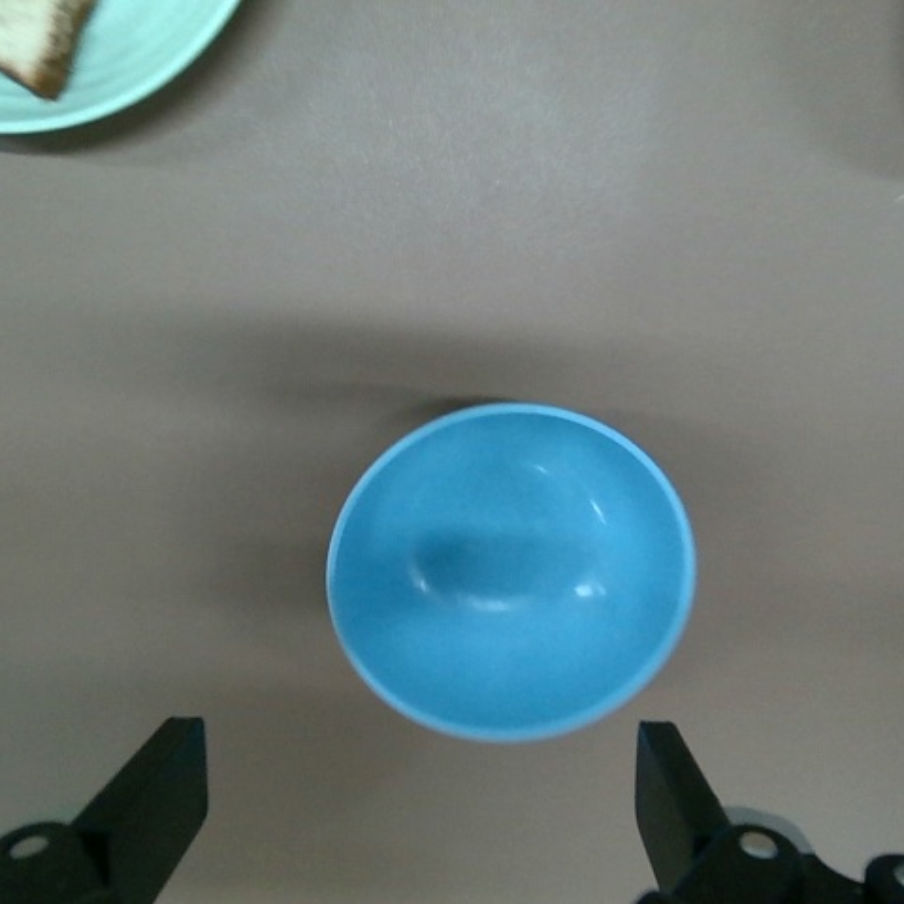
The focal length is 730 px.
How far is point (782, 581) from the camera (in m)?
0.336
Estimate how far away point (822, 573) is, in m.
0.336
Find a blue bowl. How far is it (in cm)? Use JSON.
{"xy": [513, 569], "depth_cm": 30.8}
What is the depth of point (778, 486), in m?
0.322
